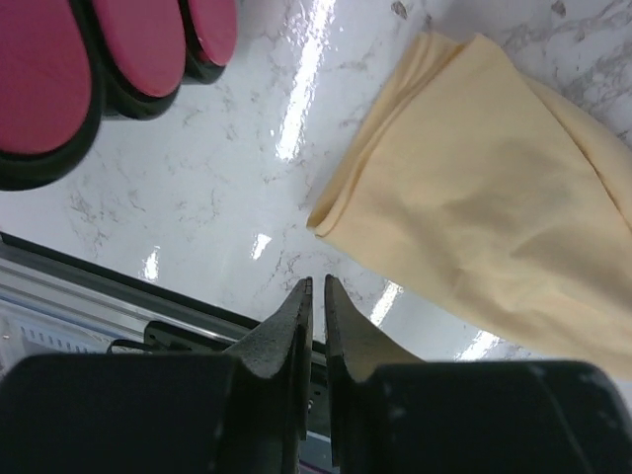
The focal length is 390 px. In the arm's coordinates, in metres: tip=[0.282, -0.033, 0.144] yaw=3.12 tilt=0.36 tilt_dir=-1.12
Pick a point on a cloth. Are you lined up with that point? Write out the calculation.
Cloth: pixel (479, 192)
Going straight down, the gripper lands at: (351, 166)
Error right in the image ≈ 0.085 m
Error up in the image ≈ -0.014 m
Image right, in the arm's axes = (cos(yaw), sin(yaw)) = (cos(3.12), sin(3.12)) = (-1.000, 0.022)
Image up, in the arm's axes = (-sin(yaw), cos(yaw)) = (-0.022, -1.000)
Move = error right · image right + error up · image up = 0.085 · (-1.000, 0.022) + (-0.014) · (-0.022, -1.000) = (-0.085, 0.016) m
New position = tip + move = (0.282, -0.033) + (-0.085, 0.016) = (0.197, -0.017) m
Distance to move = √((-0.085)² + 0.016²) = 0.086 m
Lined up (within 0.02 m)? 0.086 ≥ 0.02, so no
